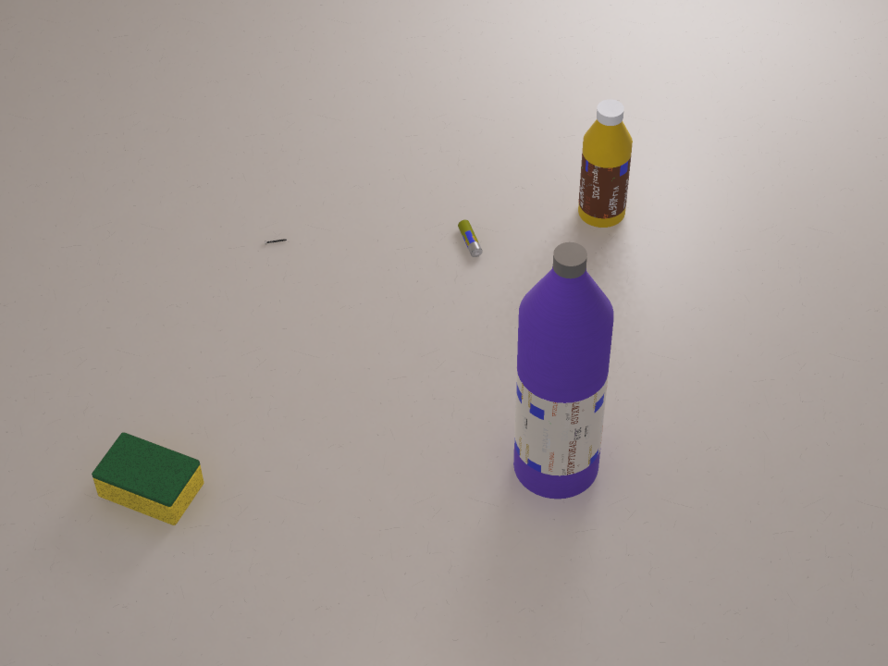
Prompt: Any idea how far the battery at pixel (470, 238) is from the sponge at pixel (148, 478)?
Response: ~49 centimeters

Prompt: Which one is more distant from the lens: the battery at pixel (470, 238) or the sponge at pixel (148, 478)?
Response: The battery

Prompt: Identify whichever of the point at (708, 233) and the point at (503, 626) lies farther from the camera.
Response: The point at (708, 233)

